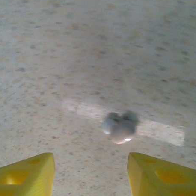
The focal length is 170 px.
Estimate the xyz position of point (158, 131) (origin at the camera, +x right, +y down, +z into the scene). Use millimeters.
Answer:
(45, 25, 128)

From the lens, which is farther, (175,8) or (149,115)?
(149,115)

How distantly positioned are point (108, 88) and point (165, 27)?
55 mm

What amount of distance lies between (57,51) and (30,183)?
0.334 feet

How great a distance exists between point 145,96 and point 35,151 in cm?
14.1

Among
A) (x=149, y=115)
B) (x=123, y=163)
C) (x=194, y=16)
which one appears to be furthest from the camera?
(x=123, y=163)

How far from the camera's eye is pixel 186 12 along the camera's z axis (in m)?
0.10

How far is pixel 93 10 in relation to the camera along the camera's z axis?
0.11 metres

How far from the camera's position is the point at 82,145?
160 millimetres

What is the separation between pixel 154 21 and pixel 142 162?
8.1cm

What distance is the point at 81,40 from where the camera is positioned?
12.4 cm

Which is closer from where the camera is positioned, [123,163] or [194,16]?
[194,16]

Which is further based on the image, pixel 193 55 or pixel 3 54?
pixel 3 54

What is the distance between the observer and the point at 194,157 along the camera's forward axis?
125 mm

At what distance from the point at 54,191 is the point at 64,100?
0.13 metres

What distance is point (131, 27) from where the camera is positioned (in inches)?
4.28

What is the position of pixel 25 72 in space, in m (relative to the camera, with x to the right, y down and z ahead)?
(-0.068, -0.024, 0.154)

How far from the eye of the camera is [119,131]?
0.438 ft

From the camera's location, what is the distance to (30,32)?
0.448ft

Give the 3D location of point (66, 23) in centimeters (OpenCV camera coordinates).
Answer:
(-2.4, -5.5, 12.3)

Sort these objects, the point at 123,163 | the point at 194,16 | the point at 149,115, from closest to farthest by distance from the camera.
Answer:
the point at 194,16, the point at 149,115, the point at 123,163

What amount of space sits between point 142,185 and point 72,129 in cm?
9.7

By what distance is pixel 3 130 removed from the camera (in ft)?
0.65
